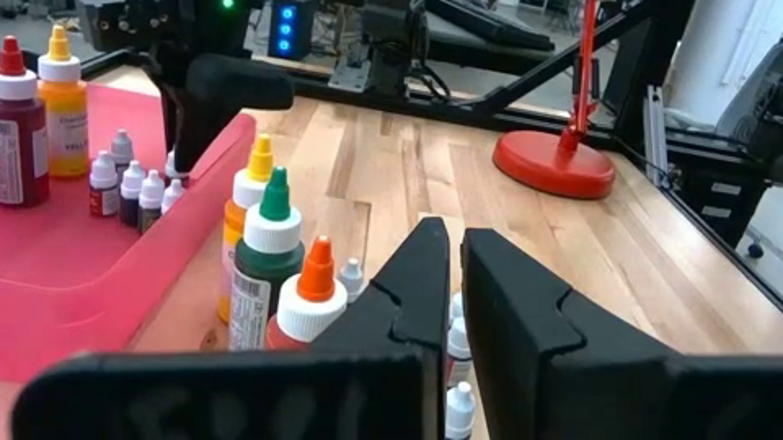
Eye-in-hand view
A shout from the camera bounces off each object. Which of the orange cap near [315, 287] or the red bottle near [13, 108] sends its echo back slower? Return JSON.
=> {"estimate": "the red bottle"}
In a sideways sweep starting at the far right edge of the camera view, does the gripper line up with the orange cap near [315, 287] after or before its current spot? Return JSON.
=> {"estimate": "after"}
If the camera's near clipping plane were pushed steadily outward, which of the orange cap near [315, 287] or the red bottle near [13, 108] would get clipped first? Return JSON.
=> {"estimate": "the orange cap"}
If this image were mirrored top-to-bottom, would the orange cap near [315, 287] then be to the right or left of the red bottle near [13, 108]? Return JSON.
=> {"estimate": "right"}
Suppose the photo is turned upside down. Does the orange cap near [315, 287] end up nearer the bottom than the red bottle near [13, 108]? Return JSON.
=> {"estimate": "no"}
